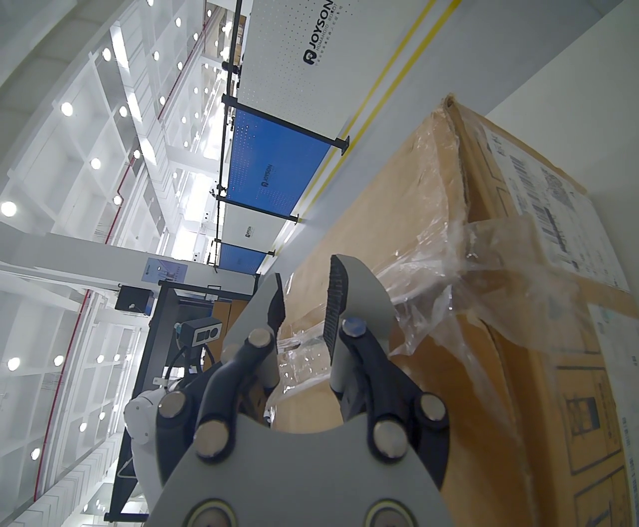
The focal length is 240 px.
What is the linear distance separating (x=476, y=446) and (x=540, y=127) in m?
0.30

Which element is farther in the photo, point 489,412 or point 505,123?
point 505,123

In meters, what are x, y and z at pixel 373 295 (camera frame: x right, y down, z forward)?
(0.025, 0.012, 0.091)

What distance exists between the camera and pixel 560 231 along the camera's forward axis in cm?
10.1

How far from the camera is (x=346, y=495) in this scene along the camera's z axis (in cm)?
4.8

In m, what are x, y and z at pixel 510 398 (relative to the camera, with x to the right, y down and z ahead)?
(0.062, 0.040, 0.068)

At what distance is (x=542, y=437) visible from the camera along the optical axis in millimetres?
62

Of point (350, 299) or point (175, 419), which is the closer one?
point (175, 419)

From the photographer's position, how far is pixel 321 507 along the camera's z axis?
46 mm

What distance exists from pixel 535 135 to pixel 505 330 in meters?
0.27

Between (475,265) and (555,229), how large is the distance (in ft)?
0.20

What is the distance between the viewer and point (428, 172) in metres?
0.11

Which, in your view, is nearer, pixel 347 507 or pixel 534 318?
pixel 347 507

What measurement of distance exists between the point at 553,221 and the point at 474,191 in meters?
0.05

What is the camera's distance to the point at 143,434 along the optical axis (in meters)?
0.38

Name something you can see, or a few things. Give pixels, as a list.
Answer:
- box (399, 240)

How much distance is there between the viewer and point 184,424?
66 mm

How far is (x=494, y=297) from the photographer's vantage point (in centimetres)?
7.6
